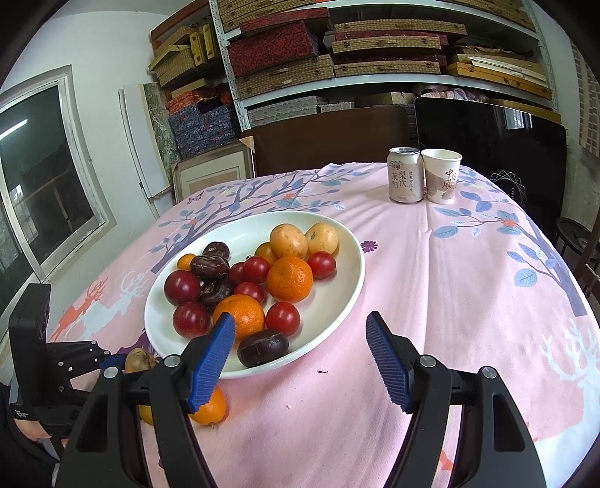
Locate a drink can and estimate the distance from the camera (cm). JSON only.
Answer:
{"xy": [404, 175], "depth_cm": 33.5}

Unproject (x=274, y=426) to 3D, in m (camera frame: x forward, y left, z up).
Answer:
(0.136, 0.020, -0.125)

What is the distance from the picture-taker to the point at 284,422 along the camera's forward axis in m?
0.138

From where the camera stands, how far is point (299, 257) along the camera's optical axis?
23.9 cm

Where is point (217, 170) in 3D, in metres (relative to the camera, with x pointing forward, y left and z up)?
(1.251, 0.501, 0.507)

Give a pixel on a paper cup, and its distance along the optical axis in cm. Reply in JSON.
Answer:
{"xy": [441, 176], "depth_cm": 30.6}

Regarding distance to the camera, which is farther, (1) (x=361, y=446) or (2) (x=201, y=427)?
(2) (x=201, y=427)

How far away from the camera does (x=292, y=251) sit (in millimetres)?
236

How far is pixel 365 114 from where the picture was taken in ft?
3.065

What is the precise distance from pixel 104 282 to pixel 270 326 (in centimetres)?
43.1

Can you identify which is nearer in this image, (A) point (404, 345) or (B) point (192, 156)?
(A) point (404, 345)

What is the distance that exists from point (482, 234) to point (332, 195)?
0.285 meters

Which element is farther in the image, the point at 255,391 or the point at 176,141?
the point at 176,141

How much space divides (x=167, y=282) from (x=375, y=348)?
0.211m

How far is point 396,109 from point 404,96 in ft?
0.487

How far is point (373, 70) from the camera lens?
795 mm

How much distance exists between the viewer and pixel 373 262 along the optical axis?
263mm

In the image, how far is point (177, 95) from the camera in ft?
3.801

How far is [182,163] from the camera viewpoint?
52.36 inches
